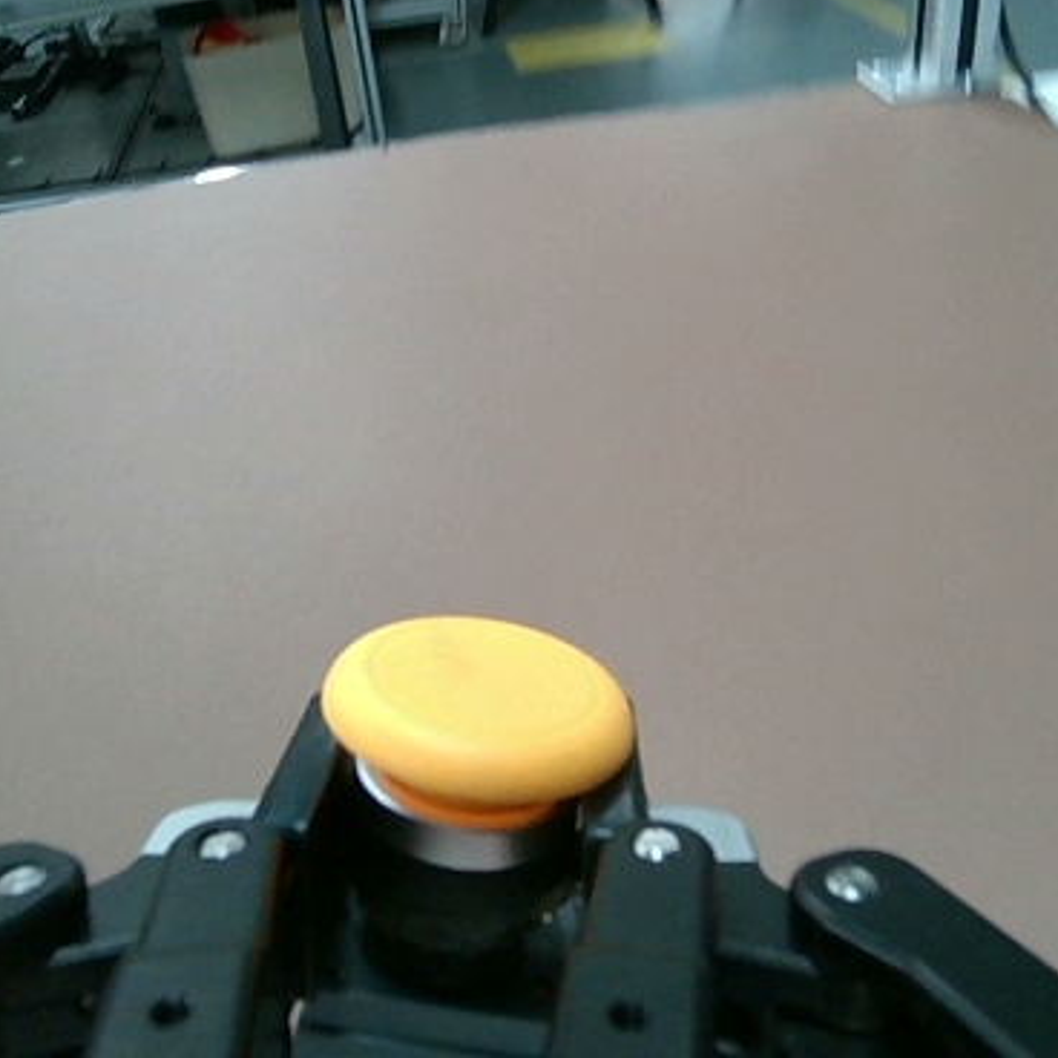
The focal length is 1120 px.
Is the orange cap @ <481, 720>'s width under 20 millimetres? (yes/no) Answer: No.
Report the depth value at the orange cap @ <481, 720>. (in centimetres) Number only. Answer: 12.6
